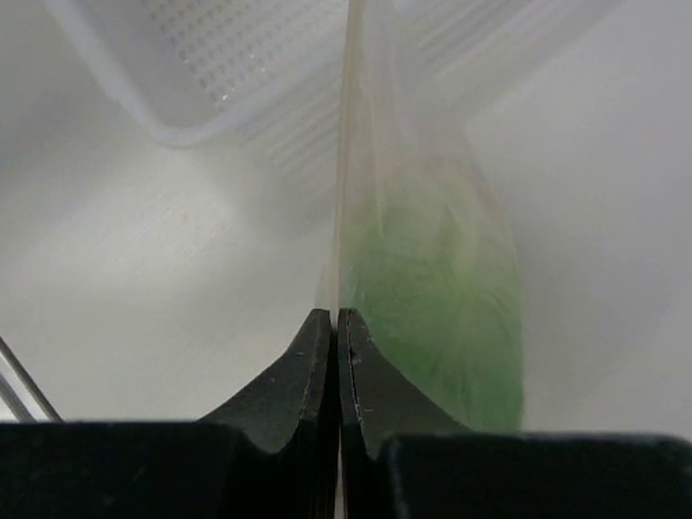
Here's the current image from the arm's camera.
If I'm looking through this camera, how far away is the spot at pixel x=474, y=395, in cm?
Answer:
36.6 cm
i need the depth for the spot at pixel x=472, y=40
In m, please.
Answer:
0.426 m
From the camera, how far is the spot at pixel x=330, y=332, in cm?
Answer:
12.6 cm
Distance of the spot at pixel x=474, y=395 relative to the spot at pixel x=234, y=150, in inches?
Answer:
10.1 in
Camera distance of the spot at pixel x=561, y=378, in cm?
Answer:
37.5 cm
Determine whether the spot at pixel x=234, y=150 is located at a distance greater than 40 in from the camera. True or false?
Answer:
false
